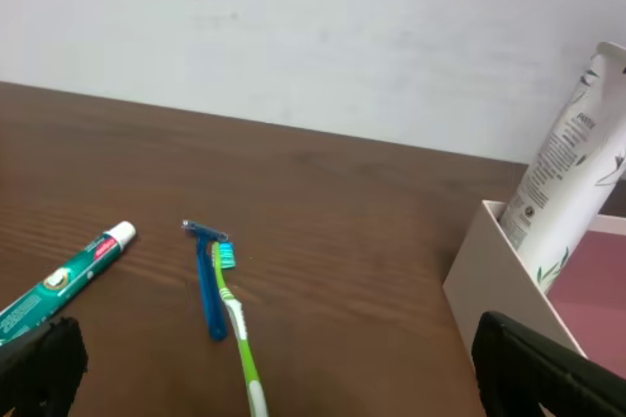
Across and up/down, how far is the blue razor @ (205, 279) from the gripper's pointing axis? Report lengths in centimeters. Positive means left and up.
(+5.0, -13.6)

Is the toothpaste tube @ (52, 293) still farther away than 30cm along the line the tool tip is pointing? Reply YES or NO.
NO.

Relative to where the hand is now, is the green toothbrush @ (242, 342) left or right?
left

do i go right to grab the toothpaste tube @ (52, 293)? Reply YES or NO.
NO.

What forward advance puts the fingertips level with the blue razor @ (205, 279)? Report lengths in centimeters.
19.2

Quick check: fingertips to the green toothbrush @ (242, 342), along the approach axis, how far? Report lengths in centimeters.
13.3

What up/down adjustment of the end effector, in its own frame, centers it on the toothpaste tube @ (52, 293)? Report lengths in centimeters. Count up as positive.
-12.1

